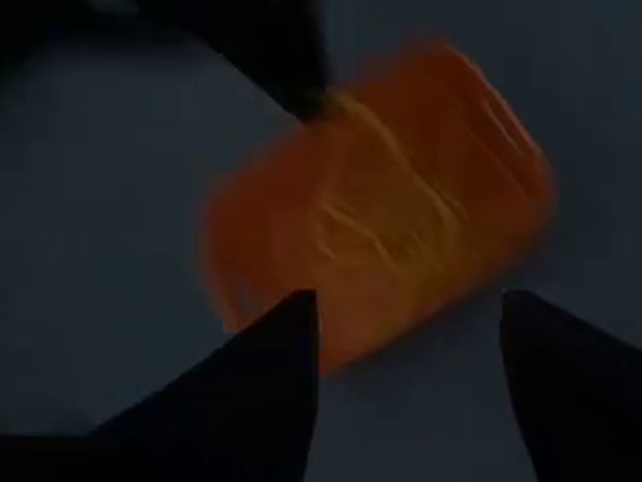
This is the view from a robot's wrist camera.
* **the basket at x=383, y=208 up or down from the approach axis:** down
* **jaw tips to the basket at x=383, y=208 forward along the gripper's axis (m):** 0.190
